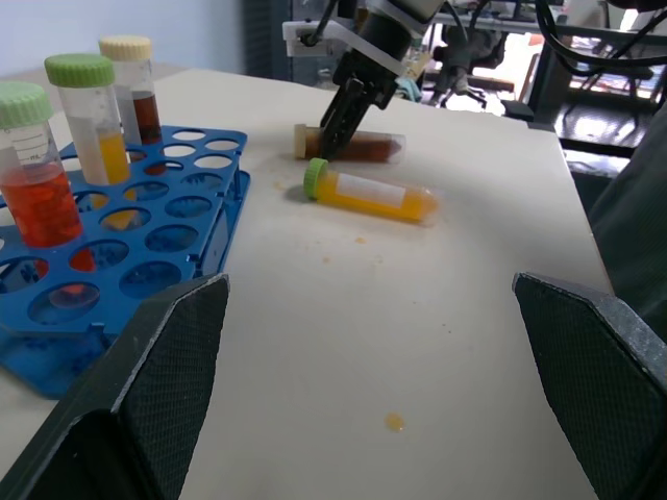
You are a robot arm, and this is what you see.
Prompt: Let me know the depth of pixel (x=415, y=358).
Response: 22.2 cm from the camera.

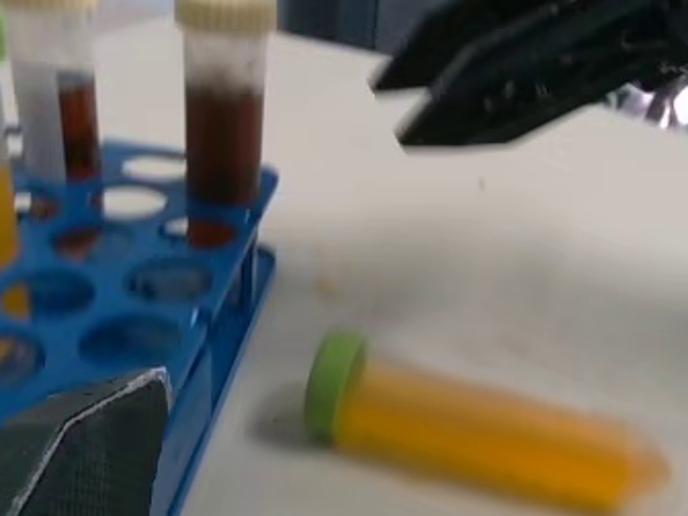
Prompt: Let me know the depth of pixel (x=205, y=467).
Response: 24.6 cm from the camera.

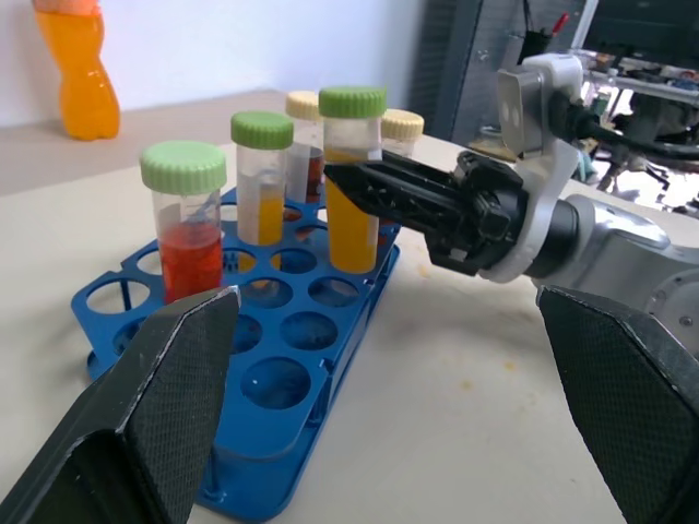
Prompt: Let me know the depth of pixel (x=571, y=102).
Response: 19.3 cm from the camera.

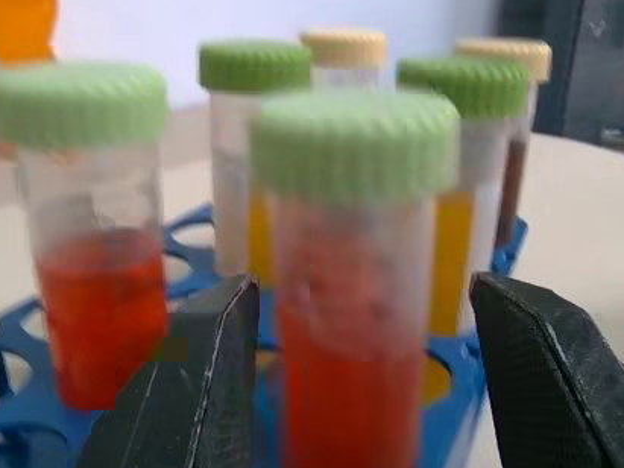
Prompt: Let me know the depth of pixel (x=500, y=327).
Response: 9.6 cm from the camera.

